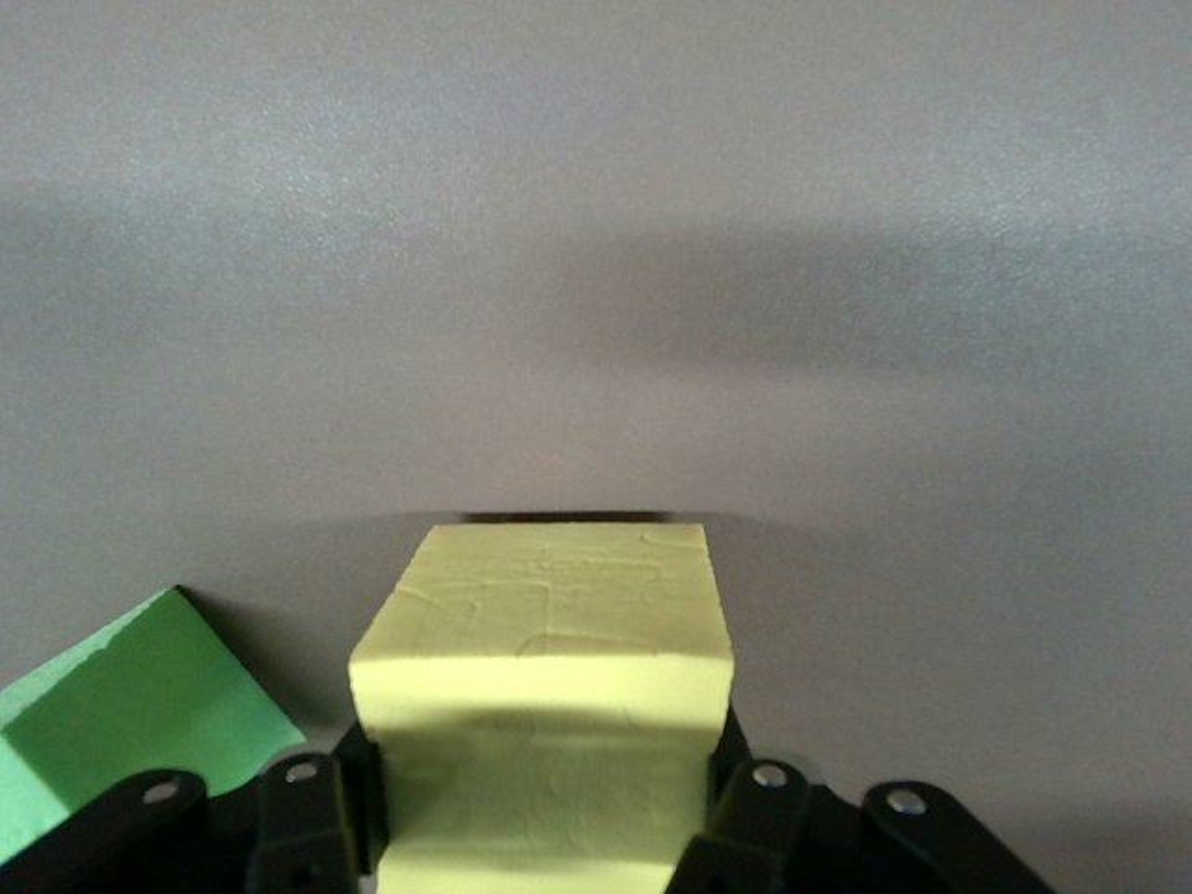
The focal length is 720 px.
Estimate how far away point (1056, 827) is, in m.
0.211
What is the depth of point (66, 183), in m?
0.163
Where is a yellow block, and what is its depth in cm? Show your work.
Pixel: (541, 671)
Edges: (358, 708), (725, 708)
Apparent size = 725 - 358 = 367 px
Physical size ≈ 6.0 cm
Depth = focal length * physical size / apparent size = 720 * 6.0 / 367 = 11.8 cm
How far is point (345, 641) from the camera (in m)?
0.194
